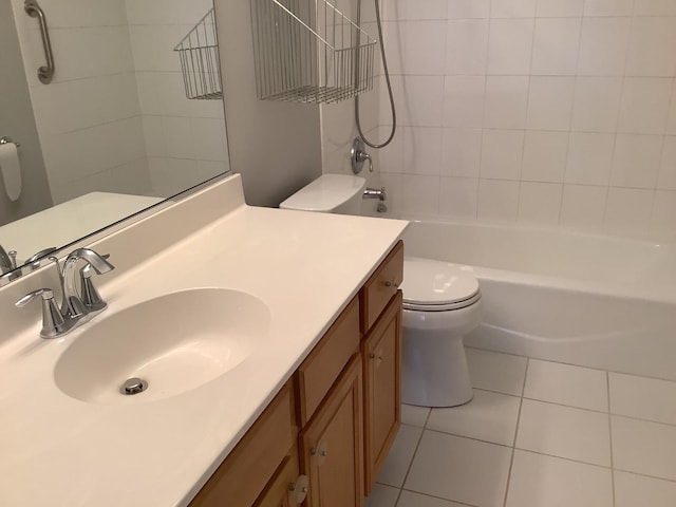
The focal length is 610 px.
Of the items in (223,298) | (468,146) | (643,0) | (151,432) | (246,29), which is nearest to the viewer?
(151,432)

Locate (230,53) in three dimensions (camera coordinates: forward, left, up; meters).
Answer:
(1.75, 0.31, 0.57)

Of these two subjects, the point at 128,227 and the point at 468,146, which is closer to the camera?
the point at 128,227

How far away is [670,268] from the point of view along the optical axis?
2.66m

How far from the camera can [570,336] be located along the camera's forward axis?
2.47 meters

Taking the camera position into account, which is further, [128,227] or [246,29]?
[246,29]

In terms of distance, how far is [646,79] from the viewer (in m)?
2.60

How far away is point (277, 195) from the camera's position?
2102 mm

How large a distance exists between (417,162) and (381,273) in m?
1.69

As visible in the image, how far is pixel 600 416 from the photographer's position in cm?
216

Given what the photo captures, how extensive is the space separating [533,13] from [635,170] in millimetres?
827

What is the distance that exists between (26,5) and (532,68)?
217 cm

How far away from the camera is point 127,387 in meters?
1.17

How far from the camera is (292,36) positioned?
206 cm

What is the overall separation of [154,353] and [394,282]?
0.66 meters

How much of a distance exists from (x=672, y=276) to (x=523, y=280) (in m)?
0.68

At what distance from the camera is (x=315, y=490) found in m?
1.25

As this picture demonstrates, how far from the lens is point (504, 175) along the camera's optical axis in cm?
296

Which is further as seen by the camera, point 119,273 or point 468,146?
point 468,146

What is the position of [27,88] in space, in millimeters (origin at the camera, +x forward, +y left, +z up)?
(1193, 603, 322)

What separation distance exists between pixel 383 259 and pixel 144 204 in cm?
60

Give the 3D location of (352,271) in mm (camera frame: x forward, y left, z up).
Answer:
(1352, -31, -41)

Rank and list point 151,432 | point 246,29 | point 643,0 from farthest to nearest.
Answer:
point 643,0 > point 246,29 > point 151,432
